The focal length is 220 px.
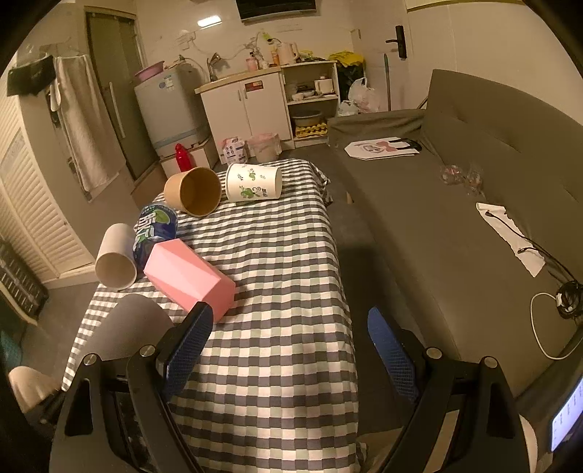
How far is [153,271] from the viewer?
21.0 cm

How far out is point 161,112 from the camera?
4.770 ft

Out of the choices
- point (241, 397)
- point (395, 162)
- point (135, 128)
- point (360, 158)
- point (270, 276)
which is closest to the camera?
point (241, 397)

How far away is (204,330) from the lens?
0.096 metres

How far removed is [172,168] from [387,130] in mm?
1822

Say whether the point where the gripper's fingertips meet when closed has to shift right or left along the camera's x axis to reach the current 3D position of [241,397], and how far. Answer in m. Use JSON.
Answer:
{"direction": "left", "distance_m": 0.044}

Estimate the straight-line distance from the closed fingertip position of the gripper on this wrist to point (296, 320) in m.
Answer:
0.081

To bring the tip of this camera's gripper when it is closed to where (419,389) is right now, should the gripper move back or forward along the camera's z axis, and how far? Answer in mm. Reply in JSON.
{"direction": "back", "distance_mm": 74}

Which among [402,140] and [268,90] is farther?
[268,90]

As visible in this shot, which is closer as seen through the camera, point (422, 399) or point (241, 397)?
point (422, 399)

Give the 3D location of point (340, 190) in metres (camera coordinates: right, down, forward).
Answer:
(0.296, -0.320, 1.295)

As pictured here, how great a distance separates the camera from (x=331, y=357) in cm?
17.1

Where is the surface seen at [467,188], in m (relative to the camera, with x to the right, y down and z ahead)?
(0.662, -0.210, 0.634)

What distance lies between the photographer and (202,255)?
0.301 meters

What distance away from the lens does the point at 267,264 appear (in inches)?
10.40

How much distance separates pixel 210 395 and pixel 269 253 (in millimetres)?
178

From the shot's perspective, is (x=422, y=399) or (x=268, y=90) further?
(x=268, y=90)

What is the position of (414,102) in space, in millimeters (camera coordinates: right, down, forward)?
(799, -919, 1074)

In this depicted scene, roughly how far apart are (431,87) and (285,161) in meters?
0.950

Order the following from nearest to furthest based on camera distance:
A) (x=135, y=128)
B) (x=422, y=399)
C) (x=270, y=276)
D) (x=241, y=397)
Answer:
(x=422, y=399) → (x=241, y=397) → (x=270, y=276) → (x=135, y=128)

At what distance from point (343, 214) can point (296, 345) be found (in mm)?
996

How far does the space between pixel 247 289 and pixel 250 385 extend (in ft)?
0.350

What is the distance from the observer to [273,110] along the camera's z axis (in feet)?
5.553

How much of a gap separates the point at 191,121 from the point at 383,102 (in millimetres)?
1628

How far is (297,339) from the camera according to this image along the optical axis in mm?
188

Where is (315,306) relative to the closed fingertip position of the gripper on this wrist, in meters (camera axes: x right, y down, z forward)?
(0.022, 0.024, 0.083)

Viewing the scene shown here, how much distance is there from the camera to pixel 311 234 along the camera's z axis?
0.291 meters
